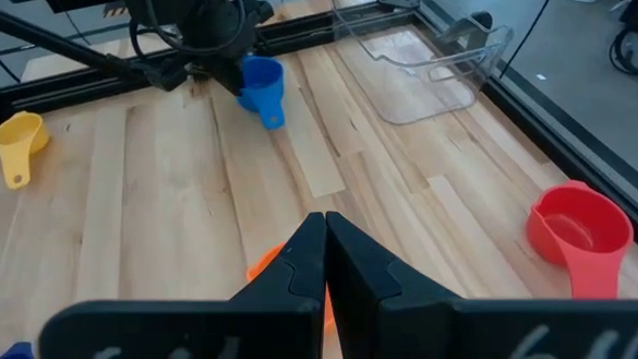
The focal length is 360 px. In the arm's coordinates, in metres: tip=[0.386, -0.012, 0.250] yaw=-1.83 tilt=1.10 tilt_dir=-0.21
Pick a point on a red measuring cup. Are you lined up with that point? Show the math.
Red measuring cup: at (578, 226)
Going straight down, the gripper lands: below the image
Gap right in the image ≈ 0.263 m
Gap up in the image ≈ 0.140 m
Image right, in the arm's axes = (cos(yaw), sin(yaw)) = (cos(-1.83), sin(-1.83)) = (-0.256, -0.967)
Image up, in the arm's axes = (-sin(yaw), cos(yaw)) = (0.967, -0.256)
Move = gap right * image right + gap up * image up = 0.263 * (-0.256, -0.967) + 0.140 * (0.967, -0.256) = (0.068, -0.290) m
Target = tip + move = (0.386, -0.012) + (0.068, -0.290) = (0.454, -0.302) m
Length of the move = sqrt(0.068^2 + (-0.290)^2) = 0.298 m
Lined up (within 0.02 m)? 0.298 >= 0.02, so no
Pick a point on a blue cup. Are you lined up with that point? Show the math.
Blue cup: at (259, 98)
Going straight down, the gripper lands: below the image
Gap right in the image ≈ -0.080 m
Gap up in the image ≈ 0.334 m
Image right, in the arm's axes = (cos(yaw), sin(yaw)) = (cos(-1.83), sin(-1.83)) = (-0.256, -0.967)
Image up, in the arm's axes = (-sin(yaw), cos(yaw)) = (0.967, -0.256)
Move = gap right * image right + gap up * image up = -0.080 * (-0.256, -0.967) + 0.334 * (0.967, -0.256) = (0.343, -0.008) m
Target = tip + move = (0.386, -0.012) + (0.343, -0.008) = (0.729, -0.020) m
Length of the move = sqrt(0.343^2 + (-0.008)^2) = 0.343 m
Lined up (within 0.02 m)? 0.343 >= 0.02, so no
